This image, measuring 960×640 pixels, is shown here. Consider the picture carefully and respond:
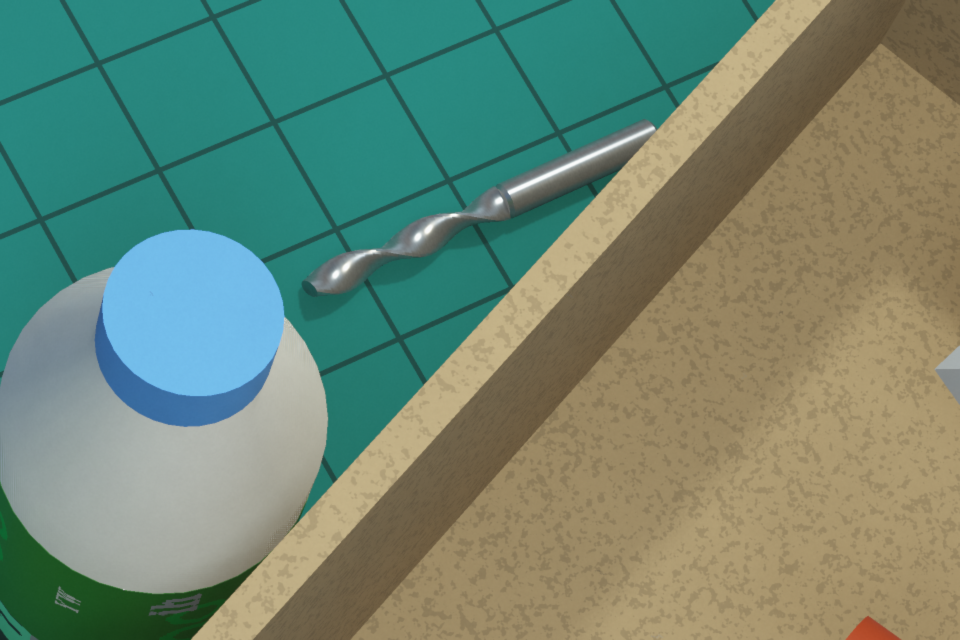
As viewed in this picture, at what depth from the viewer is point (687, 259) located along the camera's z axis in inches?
30.84

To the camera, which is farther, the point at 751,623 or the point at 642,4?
the point at 642,4

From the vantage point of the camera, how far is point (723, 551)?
75.9cm

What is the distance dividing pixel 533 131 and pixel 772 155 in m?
0.05

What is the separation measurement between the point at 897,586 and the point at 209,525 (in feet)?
0.61

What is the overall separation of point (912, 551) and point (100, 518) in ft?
0.68

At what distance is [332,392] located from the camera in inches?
29.92

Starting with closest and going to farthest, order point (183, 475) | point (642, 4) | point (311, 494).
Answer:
point (183, 475)
point (311, 494)
point (642, 4)

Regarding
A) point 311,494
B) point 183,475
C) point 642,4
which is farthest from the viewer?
point 642,4

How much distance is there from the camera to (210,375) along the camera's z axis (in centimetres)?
60.5

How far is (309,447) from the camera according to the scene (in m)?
0.64

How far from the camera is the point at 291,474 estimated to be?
0.64 metres

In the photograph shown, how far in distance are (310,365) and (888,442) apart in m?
0.17

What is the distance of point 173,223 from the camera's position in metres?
0.77

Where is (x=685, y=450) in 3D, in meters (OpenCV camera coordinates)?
(0.042, 0.027, 0.766)

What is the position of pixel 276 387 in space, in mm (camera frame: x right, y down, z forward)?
(-35, 11, 630)

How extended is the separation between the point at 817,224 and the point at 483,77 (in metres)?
0.08

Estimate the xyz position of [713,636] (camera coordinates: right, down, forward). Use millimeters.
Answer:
(47, 64, 751)

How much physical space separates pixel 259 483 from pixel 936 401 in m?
0.20

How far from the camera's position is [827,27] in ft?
2.31

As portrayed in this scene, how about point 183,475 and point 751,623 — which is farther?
point 751,623

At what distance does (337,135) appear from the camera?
2.574 ft
